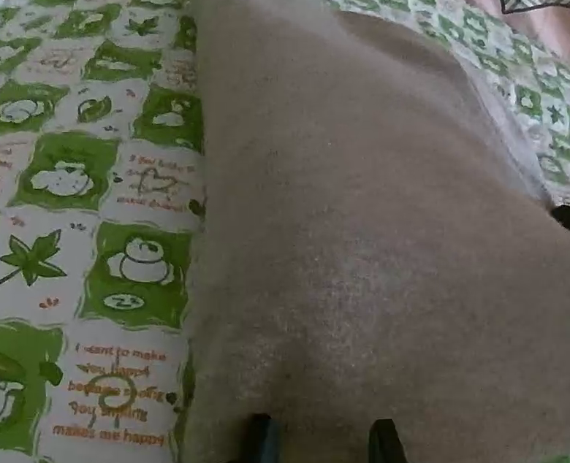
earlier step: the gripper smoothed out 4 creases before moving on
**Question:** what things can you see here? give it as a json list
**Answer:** ["greyish-brown cloth", "green and white patterned sheet", "dark gripper tips"]

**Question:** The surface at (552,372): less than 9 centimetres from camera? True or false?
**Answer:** False.

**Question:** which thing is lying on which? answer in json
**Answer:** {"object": "greyish-brown cloth", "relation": "on", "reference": "green and white patterned sheet"}

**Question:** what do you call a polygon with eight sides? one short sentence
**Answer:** a polygon with eight sides is called an octagon.

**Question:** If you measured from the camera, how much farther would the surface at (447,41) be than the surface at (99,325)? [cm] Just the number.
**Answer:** 27.1

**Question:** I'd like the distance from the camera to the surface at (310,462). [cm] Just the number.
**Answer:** 10.8

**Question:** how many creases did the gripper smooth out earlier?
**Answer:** 4 creases

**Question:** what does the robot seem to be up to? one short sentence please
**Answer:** it seems to be handling or folding a piece of cloth.

